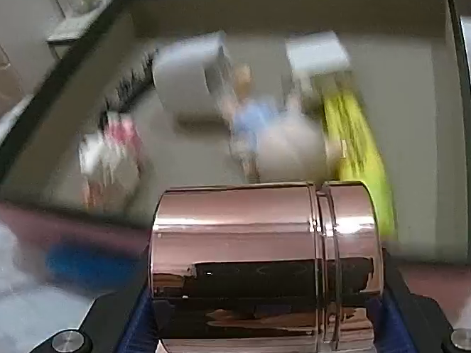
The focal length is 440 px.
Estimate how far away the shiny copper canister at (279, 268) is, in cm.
9.8
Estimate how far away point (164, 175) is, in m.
0.280
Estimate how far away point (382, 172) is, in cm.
23.1
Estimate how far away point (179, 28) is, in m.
0.386
